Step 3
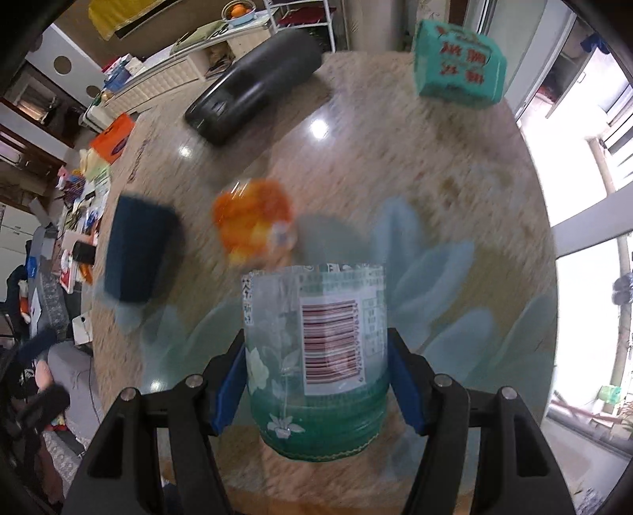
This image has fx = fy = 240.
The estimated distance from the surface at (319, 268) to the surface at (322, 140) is 22.1cm.
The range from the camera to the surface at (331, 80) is 26.0cm.
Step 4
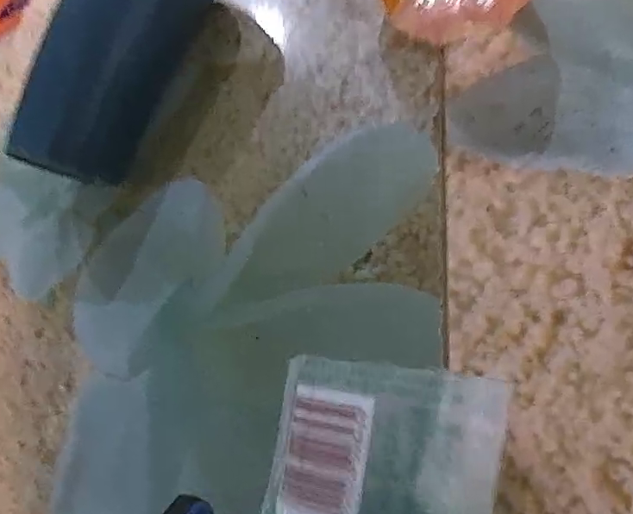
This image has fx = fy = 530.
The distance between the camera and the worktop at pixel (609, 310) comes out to 15.6cm.
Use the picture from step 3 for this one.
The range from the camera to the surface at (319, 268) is 8.0cm.
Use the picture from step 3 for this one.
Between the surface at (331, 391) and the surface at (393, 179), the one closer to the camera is the surface at (331, 391).
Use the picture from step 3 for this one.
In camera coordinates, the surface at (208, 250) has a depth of 24.8cm.
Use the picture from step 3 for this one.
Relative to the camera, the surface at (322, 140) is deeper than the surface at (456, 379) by 5.6cm.
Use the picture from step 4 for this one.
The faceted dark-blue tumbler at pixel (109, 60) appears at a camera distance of 21.1cm.
